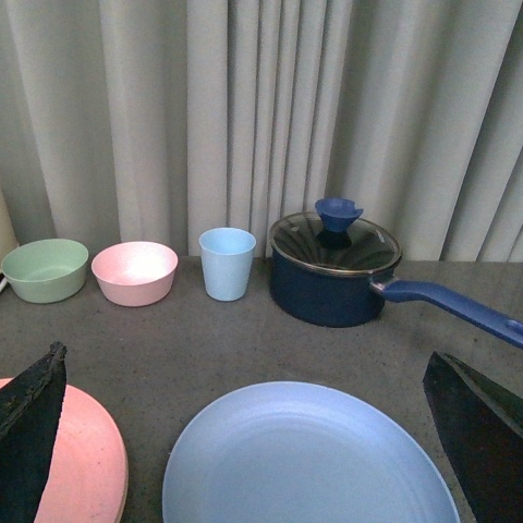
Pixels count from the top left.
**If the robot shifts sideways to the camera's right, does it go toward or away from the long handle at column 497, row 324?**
toward

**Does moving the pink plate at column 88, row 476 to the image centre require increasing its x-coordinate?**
yes

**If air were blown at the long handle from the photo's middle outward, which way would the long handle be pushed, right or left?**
right

